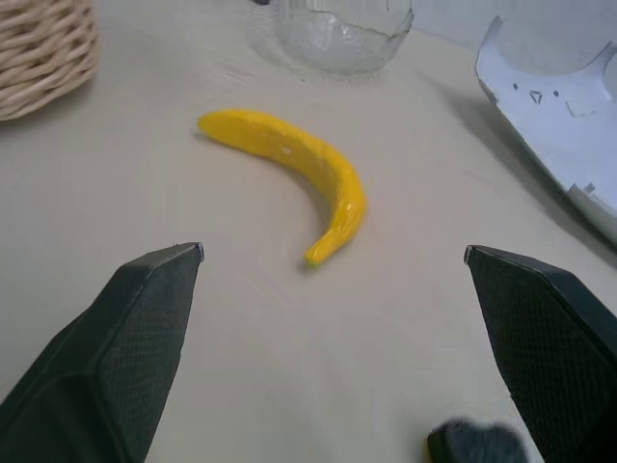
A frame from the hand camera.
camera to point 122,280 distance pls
I'd estimate 6.9 cm.

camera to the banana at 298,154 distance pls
I'd estimate 25.6 cm.

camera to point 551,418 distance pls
I'd estimate 6.7 cm.

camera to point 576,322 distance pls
I'd estimate 6.2 cm.

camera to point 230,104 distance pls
I'd estimate 31.2 cm.

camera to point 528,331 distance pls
I'd estimate 7.4 cm.

